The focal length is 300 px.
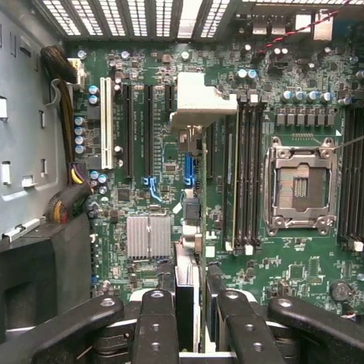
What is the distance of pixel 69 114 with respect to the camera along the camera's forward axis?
27.8 cm

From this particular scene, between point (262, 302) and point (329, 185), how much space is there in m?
0.143

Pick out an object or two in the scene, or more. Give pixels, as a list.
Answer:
- gpu (187, 281)

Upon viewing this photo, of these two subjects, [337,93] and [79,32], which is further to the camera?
[337,93]

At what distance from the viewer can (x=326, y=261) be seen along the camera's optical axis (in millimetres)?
325

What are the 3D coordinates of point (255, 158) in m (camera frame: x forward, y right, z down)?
(0.305, 0.074, -0.024)

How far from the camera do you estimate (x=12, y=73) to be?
0.608 feet

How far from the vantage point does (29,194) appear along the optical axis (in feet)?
0.684

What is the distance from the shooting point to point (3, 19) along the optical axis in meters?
0.174

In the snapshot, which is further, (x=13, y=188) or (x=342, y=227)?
(x=342, y=227)

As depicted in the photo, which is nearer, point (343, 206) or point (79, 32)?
point (79, 32)

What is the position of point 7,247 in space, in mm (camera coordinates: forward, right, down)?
(166, -100, 38)

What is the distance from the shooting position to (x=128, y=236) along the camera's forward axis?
0.977ft

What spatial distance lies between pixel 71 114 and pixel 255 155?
0.606 ft

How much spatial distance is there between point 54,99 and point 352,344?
0.811ft

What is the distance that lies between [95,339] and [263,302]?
270 mm

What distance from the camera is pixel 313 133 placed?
31.1 cm

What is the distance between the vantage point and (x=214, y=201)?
1.014 feet
